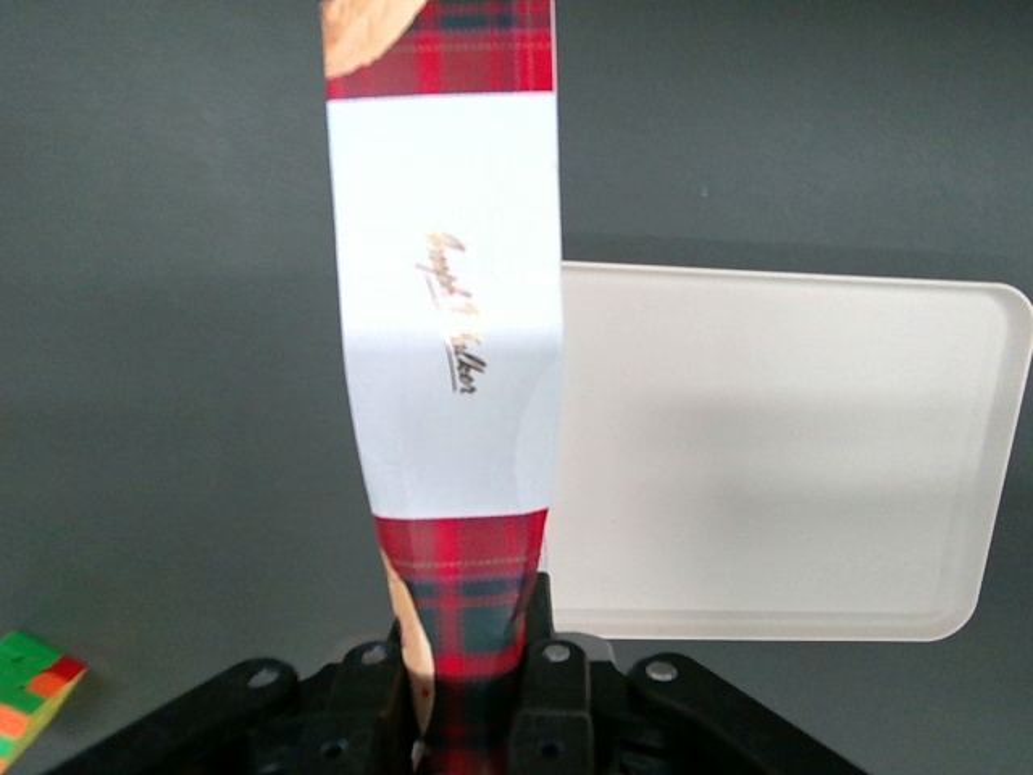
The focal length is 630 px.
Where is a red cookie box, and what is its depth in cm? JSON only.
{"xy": [451, 323], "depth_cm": 10.2}
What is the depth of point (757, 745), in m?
0.089
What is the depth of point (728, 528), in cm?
46.1
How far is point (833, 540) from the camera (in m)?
0.461
